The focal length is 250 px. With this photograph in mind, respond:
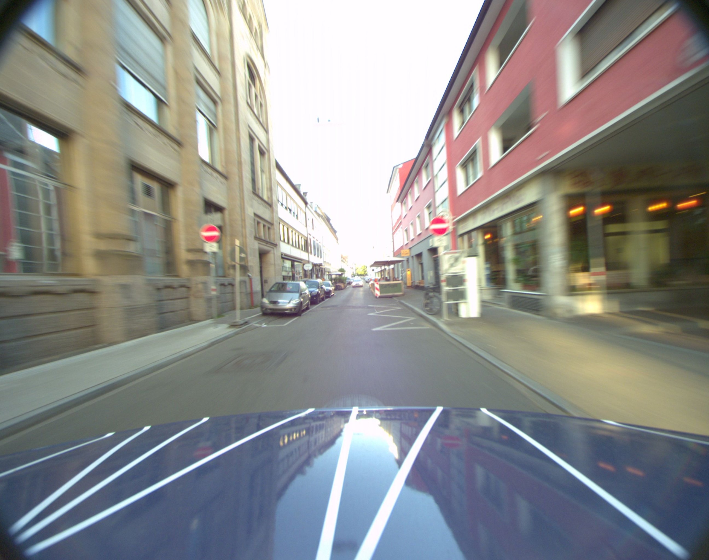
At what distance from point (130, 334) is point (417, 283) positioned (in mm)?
20264

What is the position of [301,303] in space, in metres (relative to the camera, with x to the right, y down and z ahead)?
(-2.49, 0.92, 11.39)

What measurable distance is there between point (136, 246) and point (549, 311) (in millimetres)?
12331

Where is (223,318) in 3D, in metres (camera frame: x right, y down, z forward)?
(-5.85, 1.59, 11.04)

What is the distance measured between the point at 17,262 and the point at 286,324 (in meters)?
16.8

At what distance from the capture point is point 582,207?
23.1ft

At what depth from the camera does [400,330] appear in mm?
7609

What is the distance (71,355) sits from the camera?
578cm

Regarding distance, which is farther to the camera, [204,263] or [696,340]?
[204,263]

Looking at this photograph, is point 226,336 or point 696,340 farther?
point 226,336

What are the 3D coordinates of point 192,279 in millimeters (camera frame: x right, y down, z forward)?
(-6363, -121, 9725)

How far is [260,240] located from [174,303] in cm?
713

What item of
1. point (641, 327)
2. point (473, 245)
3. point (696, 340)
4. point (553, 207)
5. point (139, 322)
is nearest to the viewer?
point (696, 340)

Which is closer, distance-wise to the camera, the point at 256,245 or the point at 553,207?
the point at 553,207

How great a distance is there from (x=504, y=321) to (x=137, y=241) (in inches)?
462

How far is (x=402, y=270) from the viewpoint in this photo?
3020 centimetres

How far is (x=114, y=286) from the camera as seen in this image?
21.2 feet

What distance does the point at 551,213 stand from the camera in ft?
20.7

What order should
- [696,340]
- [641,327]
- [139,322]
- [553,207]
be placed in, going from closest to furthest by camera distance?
[696,340] < [641,327] < [553,207] < [139,322]

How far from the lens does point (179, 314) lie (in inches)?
364

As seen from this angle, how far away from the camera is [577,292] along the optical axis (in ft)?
21.0

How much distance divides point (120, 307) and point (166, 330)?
2365mm

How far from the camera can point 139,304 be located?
23.0ft
